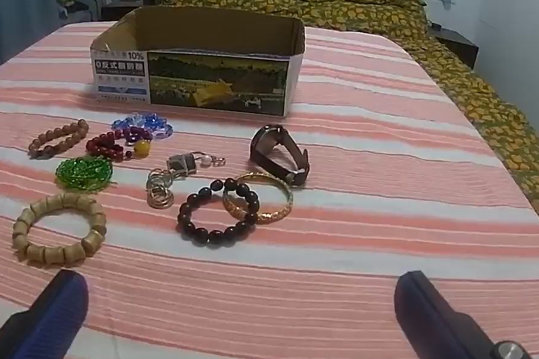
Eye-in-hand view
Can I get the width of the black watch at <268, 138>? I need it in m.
0.068
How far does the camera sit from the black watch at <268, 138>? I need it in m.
0.403
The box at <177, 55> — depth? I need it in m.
0.456
